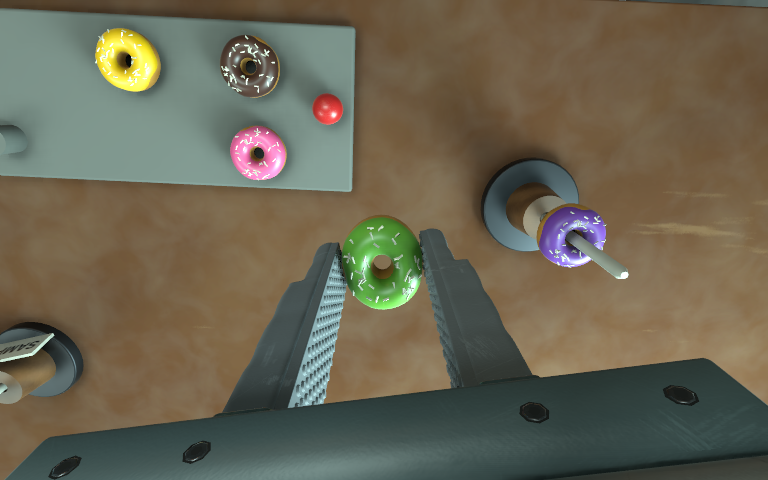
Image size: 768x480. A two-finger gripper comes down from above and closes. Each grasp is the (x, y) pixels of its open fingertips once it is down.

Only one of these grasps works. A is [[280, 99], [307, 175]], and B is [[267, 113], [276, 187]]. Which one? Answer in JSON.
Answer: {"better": "B", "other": "slips"}

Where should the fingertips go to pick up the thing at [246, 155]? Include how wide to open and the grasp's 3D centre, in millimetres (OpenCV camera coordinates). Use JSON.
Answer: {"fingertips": [[243, 114], [278, 187]], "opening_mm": 68, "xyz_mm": [-110, -79, 359]}

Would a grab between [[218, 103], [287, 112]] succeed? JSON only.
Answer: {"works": false, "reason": "slips"}

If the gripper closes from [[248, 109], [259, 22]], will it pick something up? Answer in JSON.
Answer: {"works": true}

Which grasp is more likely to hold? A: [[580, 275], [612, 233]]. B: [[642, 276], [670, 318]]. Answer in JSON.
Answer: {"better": "A", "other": "misses"}

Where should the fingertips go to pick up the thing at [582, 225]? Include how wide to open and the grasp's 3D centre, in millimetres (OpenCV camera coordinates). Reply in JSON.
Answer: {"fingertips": [[579, 272], [612, 236]], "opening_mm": 30, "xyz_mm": [136, 10, 258]}

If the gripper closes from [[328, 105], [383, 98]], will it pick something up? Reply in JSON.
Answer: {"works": false, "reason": "finger_hits_object"}

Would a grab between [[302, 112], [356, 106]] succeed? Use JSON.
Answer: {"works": true}

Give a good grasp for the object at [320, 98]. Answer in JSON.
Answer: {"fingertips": [[324, 80], [333, 135]]}

